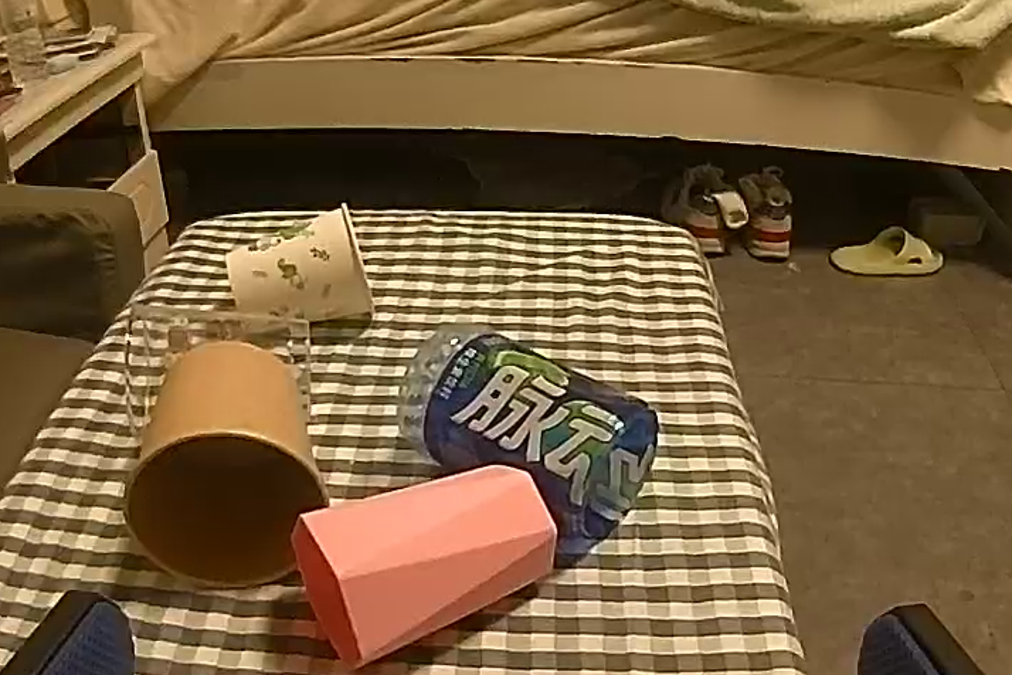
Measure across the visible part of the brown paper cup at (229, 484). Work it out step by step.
True size ≈ 11.5 cm
Endpoints: (207, 586), (259, 346)
Size in pixels = √((259 - 207)² + (586 - 346)²) = 246 px
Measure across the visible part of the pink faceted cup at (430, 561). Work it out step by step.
True size ≈ 5.8 cm
Endpoints: (404, 487), (453, 623)
Size in pixels = √((453 - 404)² + (623 - 487)²) = 145 px
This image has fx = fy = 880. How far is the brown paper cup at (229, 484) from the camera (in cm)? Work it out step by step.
Distance from the camera = focal length × true size / size in pixels = 880 × 11.5 / 246 = 41.1 cm
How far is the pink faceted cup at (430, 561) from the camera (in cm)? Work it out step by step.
Distance from the camera = focal length × true size / size in pixels = 880 × 5.8 / 145 = 35.2 cm
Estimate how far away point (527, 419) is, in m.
0.380
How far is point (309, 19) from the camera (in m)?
1.488
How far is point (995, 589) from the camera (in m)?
0.979
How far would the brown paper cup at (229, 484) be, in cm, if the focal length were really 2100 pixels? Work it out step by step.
Distance from the camera = focal length × true size / size in pixels = 2100 × 11.5 / 246 = 98.2 cm
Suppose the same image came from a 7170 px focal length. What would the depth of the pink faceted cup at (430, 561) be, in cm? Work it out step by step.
Distance from the camera = focal length × true size / size in pixels = 7170 × 5.8 / 145 = 286.8 cm
